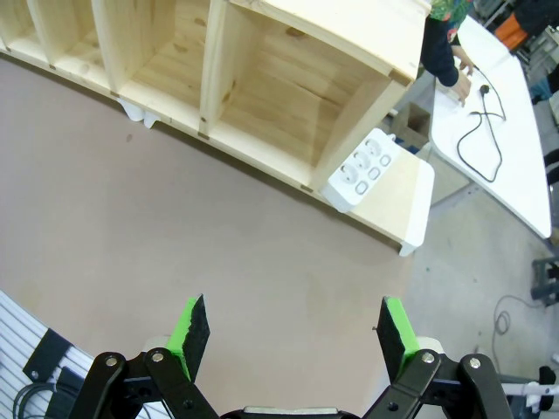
Q: Please compute the straight-line distance between the white tabletop at pixel (x=524, y=187) and pixel (x=527, y=100). [inches] Round it. Just the number.
A: 25
Q: Out of pixel (x=28, y=346) and the white tabletop at pixel (x=524, y=187), which one is the farther away?
A: white tabletop at pixel (x=524, y=187)
Q: Distance of the power block at pixel (x=362, y=167) from camera < 40 inches? Yes or no?
A: Yes.
Q: Which is the far one, pixel (x=484, y=230) or pixel (x=210, y=204)?
A: pixel (x=484, y=230)
Q: In this image, is pixel (x=511, y=154) over 20 inches away from the camera? Yes or no?
A: Yes.
Q: Where along the depth axis is pixel (x=466, y=224), counting from the camera? [inches] Round it. Just the number.
A: 73
Q: Pixel (x=527, y=100) — depth? [inches] Round it. Just the number.
A: 43
Q: What distance separates pixel (x=225, y=365) from the camera? [inches] Round it. Just the number.
A: 17
